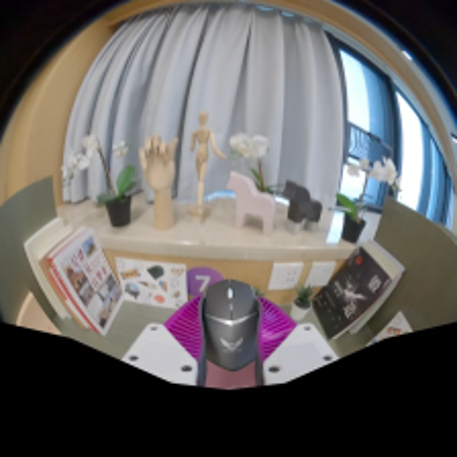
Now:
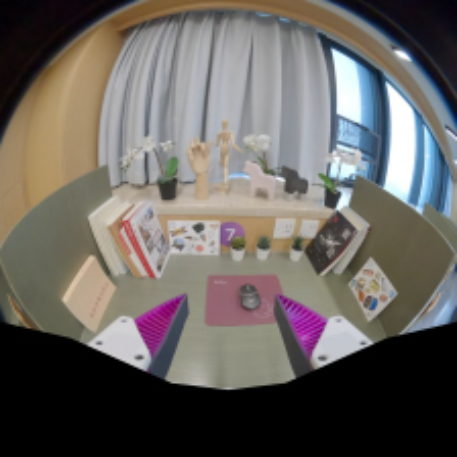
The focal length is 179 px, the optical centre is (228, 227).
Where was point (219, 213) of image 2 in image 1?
[183, 253]
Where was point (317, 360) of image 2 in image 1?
on the gripper
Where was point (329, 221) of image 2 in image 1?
[349, 262]
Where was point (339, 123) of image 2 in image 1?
[351, 132]
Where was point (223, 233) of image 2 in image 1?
[191, 282]
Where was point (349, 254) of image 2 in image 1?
[374, 308]
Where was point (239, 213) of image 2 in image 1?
[216, 254]
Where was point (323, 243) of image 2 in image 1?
[339, 295]
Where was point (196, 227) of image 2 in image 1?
[153, 271]
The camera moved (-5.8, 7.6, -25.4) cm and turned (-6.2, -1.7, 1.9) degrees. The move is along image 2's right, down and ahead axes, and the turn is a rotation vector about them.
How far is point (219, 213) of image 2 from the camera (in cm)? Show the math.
In image 1: (183, 253)
Lens distortion: small
Without the rotation = (183, 253) rotated by (6.2, 1.7, -1.9) degrees = (190, 235)
Disparity in x = 190 − 219 = -29 px
Pixels from centre = 190 − 228 = -38 px
Depth = (focal length × move right − pixels from centre × move ahead) / disparity = (179 × (-5.8) − (-38) × (-25.4)) / (-29) = (-1038.2 − 965.2) / (-29) = -2003.4 / (-29) = 69.1 cm
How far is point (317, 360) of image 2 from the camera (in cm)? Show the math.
In image 1: it moves with the camera, so can't triangulate
Depth ≈ 5.8 cm
